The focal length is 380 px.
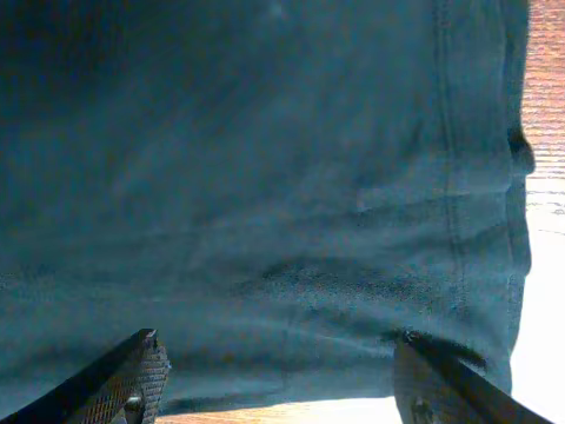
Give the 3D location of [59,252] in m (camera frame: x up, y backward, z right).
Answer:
(-0.020, -0.182, -0.107)

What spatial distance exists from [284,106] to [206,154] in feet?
0.128

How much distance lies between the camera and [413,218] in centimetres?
16.9

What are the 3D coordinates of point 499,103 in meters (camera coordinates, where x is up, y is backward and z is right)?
(0.044, -0.154, 0.088)

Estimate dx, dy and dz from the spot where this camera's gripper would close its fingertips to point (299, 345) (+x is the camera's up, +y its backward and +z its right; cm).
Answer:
(-3.3, -9.9, 1.0)

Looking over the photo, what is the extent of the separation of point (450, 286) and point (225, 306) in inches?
4.23

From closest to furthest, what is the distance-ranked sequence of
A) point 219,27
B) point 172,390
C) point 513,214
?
point 219,27
point 513,214
point 172,390

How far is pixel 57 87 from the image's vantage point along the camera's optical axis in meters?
0.157

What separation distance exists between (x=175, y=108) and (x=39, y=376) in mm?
168

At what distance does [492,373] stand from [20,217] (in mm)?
244

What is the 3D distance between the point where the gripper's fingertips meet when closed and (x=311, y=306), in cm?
9.1

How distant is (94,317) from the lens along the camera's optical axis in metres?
0.193

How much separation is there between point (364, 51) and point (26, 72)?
0.137m

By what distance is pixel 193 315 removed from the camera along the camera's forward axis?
19.0 cm

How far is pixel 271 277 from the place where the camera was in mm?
181

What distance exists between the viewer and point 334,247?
0.576ft

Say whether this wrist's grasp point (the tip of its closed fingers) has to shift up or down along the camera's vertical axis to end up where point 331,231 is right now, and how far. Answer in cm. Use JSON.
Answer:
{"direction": "up", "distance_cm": 2.6}

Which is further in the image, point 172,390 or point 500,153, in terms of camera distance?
point 172,390

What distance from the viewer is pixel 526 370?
7.71 inches

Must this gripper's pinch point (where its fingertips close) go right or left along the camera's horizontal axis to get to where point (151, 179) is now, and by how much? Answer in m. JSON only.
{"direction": "left", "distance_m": 0.057}

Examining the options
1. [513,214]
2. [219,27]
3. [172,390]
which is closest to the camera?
[219,27]

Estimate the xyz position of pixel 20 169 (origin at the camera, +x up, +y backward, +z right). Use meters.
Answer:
(0.019, -0.169, -0.118)

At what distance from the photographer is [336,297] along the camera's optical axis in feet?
0.597

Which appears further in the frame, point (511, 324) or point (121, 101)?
point (511, 324)

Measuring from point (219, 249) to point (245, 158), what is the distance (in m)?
0.045

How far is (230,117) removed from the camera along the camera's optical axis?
0.523ft
